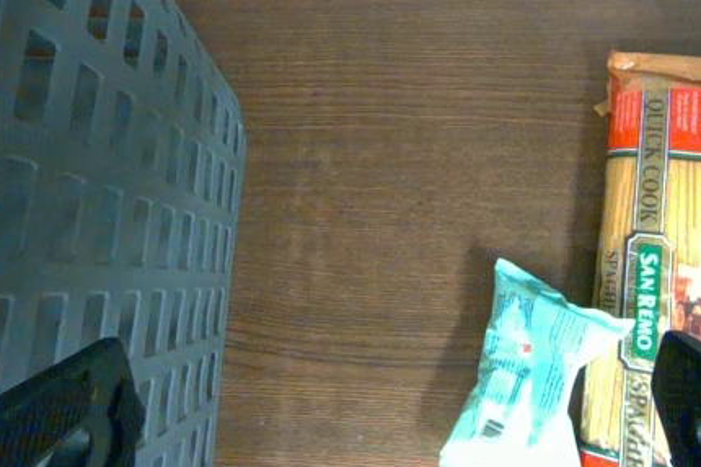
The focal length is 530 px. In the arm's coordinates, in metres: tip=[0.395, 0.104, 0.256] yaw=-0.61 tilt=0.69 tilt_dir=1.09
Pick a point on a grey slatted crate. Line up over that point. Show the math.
Grey slatted crate: pixel (92, 242)
Where the gripper would land: (435, 320)
Error right in the image ≈ -0.112 m
Error up in the image ≈ 0.029 m
Image right, in the arm's axes = (cos(yaw), sin(yaw)) = (cos(-0.61), sin(-0.61)) = (0.820, -0.573)
Image up, in the arm's axes = (-sin(yaw), cos(yaw)) = (0.573, 0.820)
Move = error right × image right + error up × image up = -0.112 × (0.820, -0.573) + 0.029 × (0.573, 0.820) = (-0.075, 0.088) m
Goal = tip + move = (0.395, 0.104) + (-0.075, 0.088) = (0.320, 0.192) m
Distance to move = √((-0.075)² + 0.088²) = 0.116 m
Lined up to begin with (within 0.02 m)? 0.116 ≥ 0.02, so no
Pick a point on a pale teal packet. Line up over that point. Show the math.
Pale teal packet: pixel (548, 333)
Where the gripper would land: (435, 320)
Error right in the image ≈ 0.068 m
Error up in the image ≈ -0.006 m
Image right, in the arm's axes = (cos(yaw), sin(yaw)) = (cos(-0.61), sin(-0.61)) = (0.820, -0.573)
Image up, in the arm's axes = (-sin(yaw), cos(yaw)) = (0.573, 0.820)
Move = error right × image right + error up × image up = 0.068 × (0.820, -0.573) + (-0.006) × (0.573, 0.820) = (0.052, -0.044) m
Goal = tip + move = (0.395, 0.104) + (0.052, -0.044) = (0.447, 0.060) m
Distance to move = √(0.052² + (-0.044)²) = 0.068 m
Lined up to begin with (within 0.02 m)? 0.068 ≥ 0.02, so no
